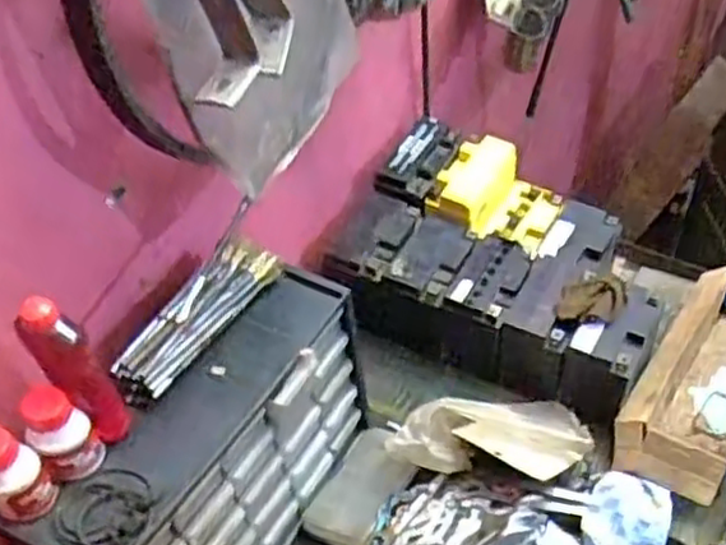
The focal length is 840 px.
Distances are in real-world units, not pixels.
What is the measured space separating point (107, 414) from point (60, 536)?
0.091 metres

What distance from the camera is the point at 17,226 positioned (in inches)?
24.66

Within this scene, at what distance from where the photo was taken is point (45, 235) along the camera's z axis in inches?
25.42

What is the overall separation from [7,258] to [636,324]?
1.747 ft

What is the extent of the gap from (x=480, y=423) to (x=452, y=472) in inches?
2.12

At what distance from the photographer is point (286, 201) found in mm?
1101

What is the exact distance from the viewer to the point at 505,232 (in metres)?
0.939

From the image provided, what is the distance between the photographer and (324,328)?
0.697m

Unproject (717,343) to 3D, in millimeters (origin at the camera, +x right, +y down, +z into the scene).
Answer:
(392, 77, 880)

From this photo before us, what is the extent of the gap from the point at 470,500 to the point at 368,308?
244mm

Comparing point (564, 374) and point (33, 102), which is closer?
point (33, 102)

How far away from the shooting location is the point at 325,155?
1.086 m

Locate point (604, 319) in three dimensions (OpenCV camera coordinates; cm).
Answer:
(23.8, 4.7, 80.2)

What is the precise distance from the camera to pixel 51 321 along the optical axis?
0.560 m

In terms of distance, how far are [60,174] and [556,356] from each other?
449 mm

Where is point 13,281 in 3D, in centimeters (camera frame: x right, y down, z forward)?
(-23.6, 1.3, 63.4)

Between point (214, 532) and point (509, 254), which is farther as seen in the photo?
point (509, 254)

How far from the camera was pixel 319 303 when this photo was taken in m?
0.708

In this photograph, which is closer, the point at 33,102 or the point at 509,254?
the point at 33,102

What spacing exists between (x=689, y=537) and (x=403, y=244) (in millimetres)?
416

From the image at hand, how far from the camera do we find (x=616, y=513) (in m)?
0.714
